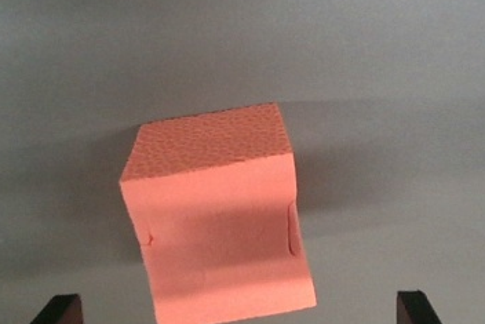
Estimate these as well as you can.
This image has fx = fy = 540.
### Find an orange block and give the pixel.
(219, 218)

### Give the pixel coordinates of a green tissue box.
I can't find the green tissue box in this picture.

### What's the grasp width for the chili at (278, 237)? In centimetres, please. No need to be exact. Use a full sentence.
I don't see the chili anywhere in the frame.

